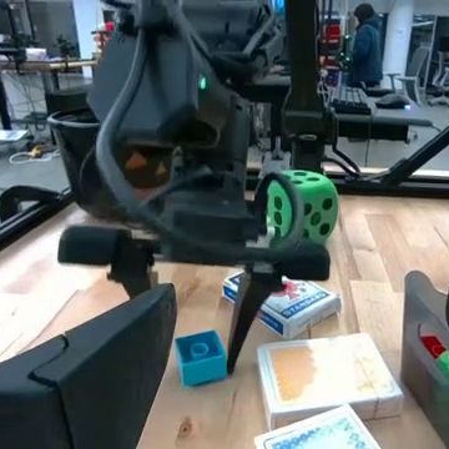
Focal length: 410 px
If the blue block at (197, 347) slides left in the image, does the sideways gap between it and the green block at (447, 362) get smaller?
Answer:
No.
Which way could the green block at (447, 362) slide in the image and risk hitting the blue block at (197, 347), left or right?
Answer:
Left.
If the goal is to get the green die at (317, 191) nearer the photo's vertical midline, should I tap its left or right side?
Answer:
Right.
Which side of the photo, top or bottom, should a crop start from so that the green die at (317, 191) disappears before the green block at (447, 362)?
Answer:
Top.
